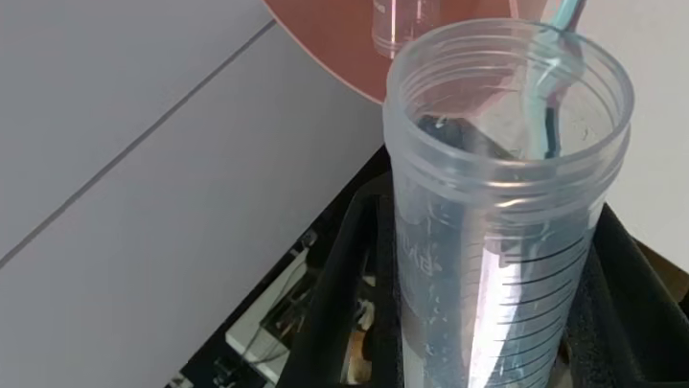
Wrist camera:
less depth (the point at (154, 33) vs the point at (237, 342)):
point at (154, 33)
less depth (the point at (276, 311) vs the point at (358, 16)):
point at (358, 16)
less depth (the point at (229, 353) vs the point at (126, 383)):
point at (126, 383)
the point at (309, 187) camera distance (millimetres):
693
